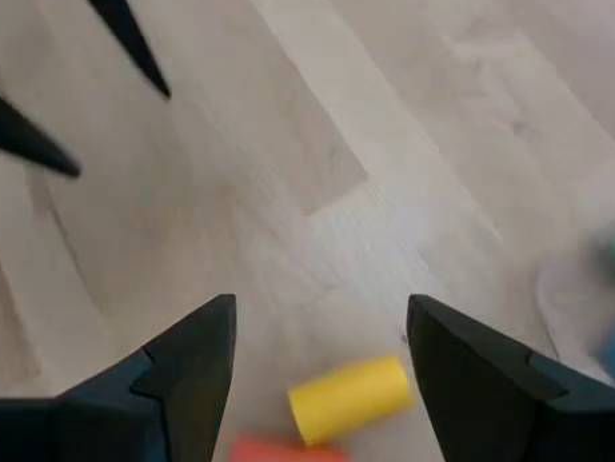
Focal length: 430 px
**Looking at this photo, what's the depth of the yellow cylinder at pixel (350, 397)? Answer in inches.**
9 inches

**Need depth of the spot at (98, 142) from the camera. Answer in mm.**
292 millimetres

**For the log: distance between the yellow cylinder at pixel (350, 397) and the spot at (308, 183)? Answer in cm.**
13 centimetres

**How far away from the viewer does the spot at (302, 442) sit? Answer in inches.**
9 inches

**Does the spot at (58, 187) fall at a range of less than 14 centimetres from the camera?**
no

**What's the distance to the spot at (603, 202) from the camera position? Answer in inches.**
11 inches

